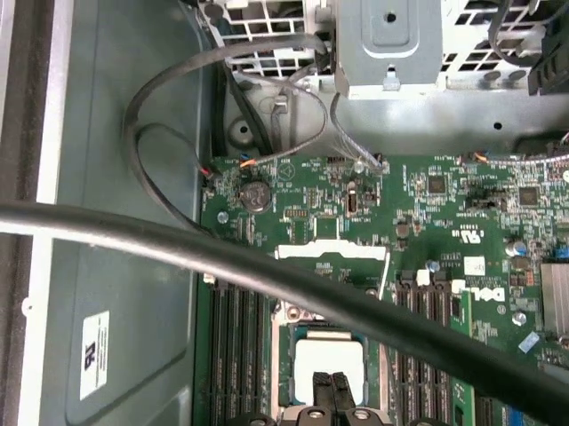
### Tell me if the cpu cover at column 331, row 252 is nearer to the camera than 10 centimeters. Reply YES or NO.
NO

### Is it the case that pixel column 262, row 191 lies farther from the camera than pixel column 39, row 196? Reply YES or NO.
YES

### Quick sanity check: pixel column 489, row 179 more than 45 centimeters out from the camera? Reply YES or NO.
NO

### Camera-to-pixel column 228, row 302 range? Answer in centimetres. Digits only.
23.9

